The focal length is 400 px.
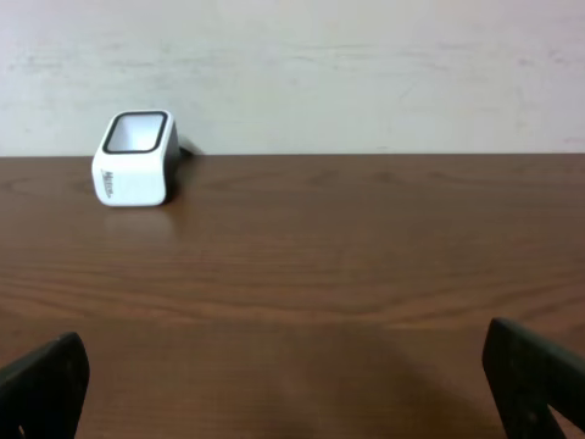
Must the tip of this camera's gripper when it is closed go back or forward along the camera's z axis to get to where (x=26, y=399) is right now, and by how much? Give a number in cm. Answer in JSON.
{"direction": "back", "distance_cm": 2.3}

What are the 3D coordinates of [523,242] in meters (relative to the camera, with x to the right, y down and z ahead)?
(0.228, 0.022, 0.399)

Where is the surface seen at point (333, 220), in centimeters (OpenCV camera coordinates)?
(4.5, 0.1, 44.1)

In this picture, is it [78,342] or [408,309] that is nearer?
[78,342]

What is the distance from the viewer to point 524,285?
0.347m

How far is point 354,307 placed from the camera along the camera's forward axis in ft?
1.081

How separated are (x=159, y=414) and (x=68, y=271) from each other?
19.6 centimetres

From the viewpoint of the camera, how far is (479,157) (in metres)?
0.567

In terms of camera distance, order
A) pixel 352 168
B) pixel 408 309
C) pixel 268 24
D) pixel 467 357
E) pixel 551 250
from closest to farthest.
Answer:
pixel 467 357
pixel 408 309
pixel 551 250
pixel 268 24
pixel 352 168

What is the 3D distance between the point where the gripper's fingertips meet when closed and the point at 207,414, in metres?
0.188

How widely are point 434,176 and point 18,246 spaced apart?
1.639ft

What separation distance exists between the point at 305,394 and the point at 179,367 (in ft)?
0.302

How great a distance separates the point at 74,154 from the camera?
60.6 cm

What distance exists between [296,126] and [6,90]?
43.1cm

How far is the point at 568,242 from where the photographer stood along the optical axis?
15.66 inches

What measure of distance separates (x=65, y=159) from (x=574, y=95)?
2.386 ft

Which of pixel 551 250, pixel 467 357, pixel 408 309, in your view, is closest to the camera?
pixel 467 357

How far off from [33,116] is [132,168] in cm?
26.8

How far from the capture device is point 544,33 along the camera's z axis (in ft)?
1.588

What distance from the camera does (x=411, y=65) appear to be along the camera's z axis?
0.511m

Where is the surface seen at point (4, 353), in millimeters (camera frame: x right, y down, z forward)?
(-223, 103, 294)

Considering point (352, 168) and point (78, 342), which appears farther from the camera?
point (352, 168)

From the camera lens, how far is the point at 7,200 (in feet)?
1.628

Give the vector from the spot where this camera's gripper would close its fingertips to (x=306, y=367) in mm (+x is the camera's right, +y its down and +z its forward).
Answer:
(14, 71, 187)

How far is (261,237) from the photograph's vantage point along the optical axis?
0.417m

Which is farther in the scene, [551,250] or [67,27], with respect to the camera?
[67,27]

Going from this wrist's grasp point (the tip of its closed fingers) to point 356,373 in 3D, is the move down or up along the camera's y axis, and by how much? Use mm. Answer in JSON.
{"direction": "down", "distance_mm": 73}
